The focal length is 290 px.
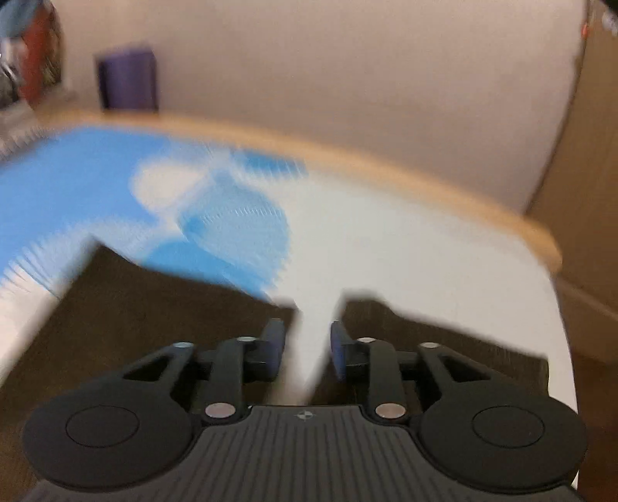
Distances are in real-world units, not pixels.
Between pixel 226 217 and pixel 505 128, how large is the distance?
2.558 ft

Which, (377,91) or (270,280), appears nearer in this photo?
(270,280)

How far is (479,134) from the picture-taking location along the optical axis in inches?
25.54

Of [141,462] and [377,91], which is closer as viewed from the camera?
[141,462]

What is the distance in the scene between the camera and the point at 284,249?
30.1 centimetres

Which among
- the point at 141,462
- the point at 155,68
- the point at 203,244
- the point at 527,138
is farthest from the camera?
the point at 155,68

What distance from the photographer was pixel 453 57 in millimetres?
541

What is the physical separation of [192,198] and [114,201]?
0.124m

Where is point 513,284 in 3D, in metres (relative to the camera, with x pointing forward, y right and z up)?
(0.312, 0.275, -0.031)

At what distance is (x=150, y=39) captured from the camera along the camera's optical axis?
710 mm

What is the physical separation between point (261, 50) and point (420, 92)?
47.3cm

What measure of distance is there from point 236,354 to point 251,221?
0.842 ft

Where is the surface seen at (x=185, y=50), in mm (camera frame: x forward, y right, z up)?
(724, -416, 723)

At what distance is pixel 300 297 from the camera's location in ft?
0.852

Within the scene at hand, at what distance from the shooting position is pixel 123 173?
15.17 inches

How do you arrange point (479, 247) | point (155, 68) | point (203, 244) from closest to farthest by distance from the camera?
point (203, 244), point (479, 247), point (155, 68)

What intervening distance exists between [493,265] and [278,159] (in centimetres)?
36.2

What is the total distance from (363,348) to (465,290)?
0.838 ft

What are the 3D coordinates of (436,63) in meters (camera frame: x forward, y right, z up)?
(0.571, 0.340, 0.520)

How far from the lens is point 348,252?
0.312 metres

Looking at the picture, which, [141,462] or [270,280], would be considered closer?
[141,462]

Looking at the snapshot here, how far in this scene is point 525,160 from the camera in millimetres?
631

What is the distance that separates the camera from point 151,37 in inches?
27.75
